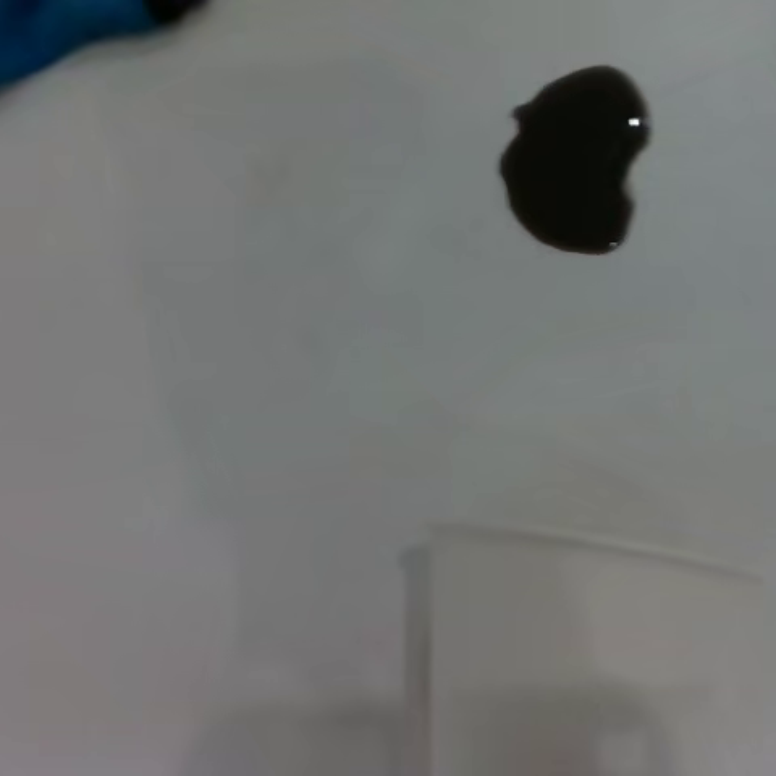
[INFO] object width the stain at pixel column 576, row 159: 4cm
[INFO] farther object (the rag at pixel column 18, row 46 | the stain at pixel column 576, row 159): the rag
